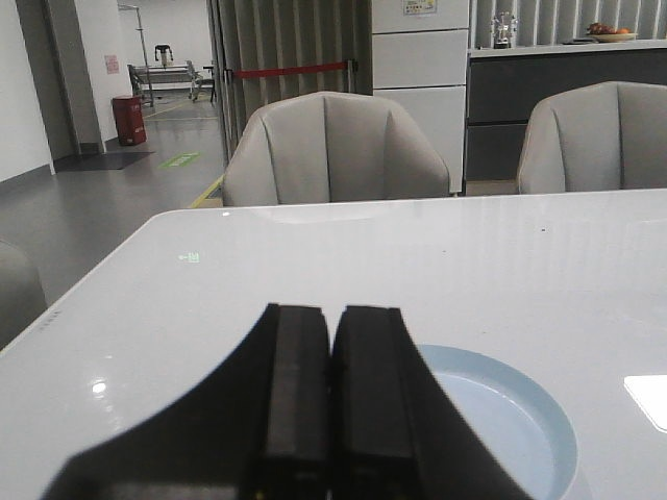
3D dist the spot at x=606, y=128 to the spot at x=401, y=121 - 16.4 inches
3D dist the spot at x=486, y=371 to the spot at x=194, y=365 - 10.0 inches
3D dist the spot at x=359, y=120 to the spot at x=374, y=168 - 4.5 inches
